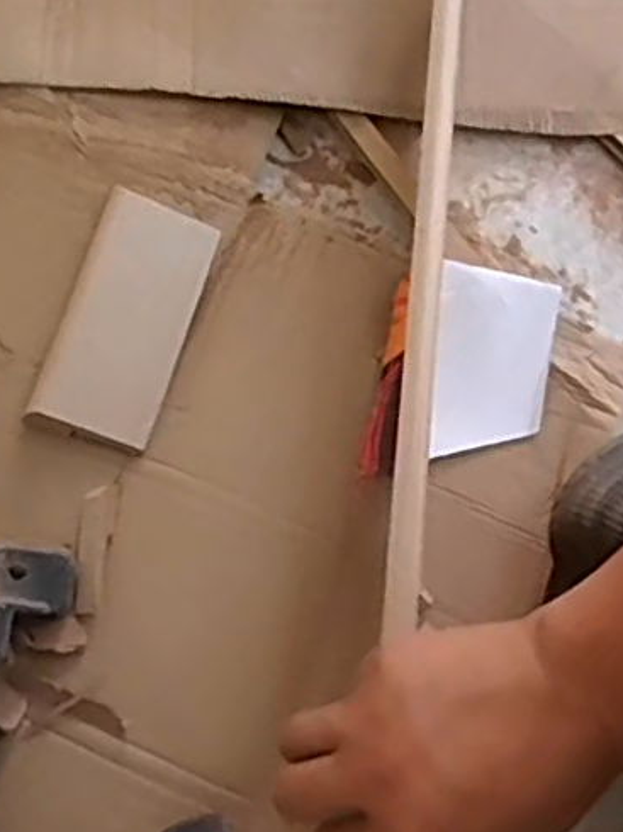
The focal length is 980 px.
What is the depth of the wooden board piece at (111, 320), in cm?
55.3
